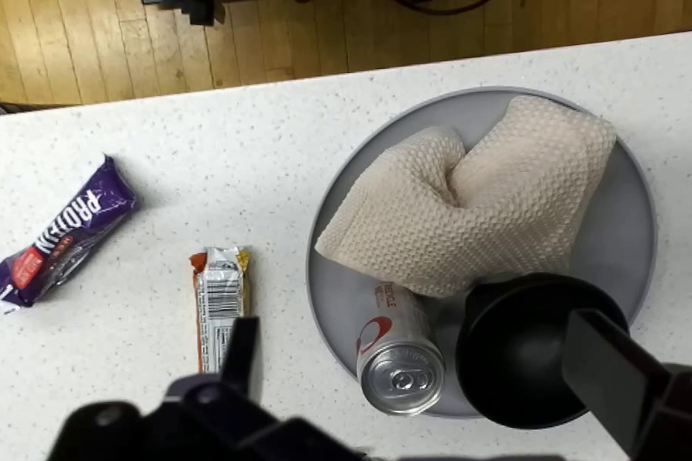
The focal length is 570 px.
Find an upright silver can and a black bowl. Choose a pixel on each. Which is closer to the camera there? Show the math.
Upright silver can: pixel (401, 371), depth ≈ 37.1 cm
Black bowl: pixel (527, 356), depth ≈ 45.3 cm
Compare the depths: 37.1 < 45.3
Closer: upright silver can
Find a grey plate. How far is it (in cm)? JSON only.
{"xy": [621, 210], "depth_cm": 43.1}
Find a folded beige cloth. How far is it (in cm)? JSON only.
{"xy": [481, 201], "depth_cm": 37.5}
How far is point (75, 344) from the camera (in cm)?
47.1
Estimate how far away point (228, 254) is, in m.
0.44
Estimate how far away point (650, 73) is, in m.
0.41
